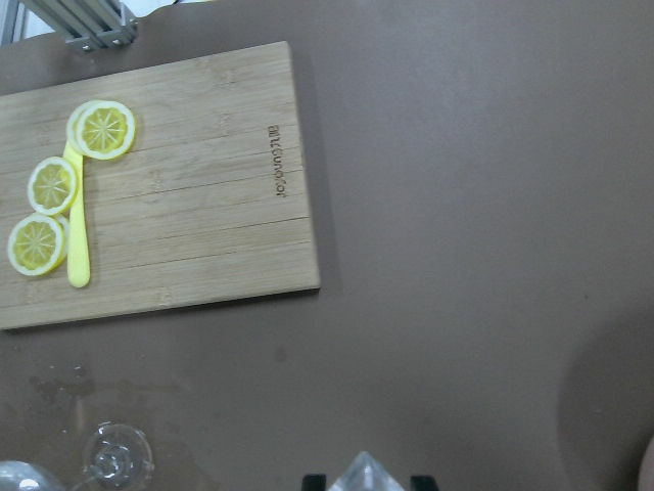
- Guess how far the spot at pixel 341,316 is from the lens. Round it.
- It's 43 centimeters away.
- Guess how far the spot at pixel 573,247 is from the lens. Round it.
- It's 41 centimeters away.
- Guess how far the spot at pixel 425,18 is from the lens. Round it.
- It's 46 centimeters away.
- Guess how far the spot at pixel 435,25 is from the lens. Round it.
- It's 46 centimeters away.
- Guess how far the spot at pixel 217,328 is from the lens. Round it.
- It's 44 centimeters away.
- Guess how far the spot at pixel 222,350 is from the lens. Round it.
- It's 44 centimeters away.
